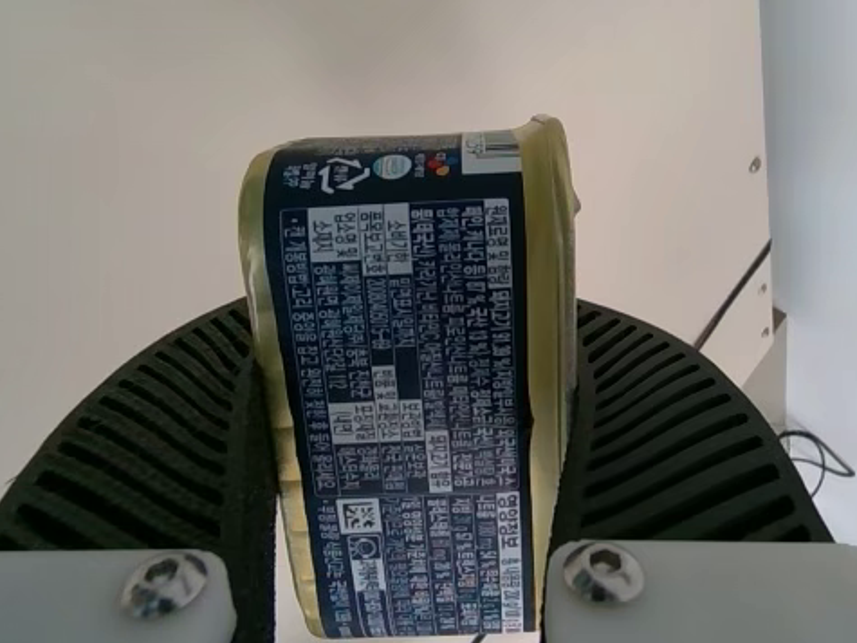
Hit the black strip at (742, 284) sideways toward the nearest side edge of the frame. Which way is that, left or right? Right
Were the black strip exchanged with an item placed at the very middle of the picture, in which direction, right or left, would the black strip be carried? Left
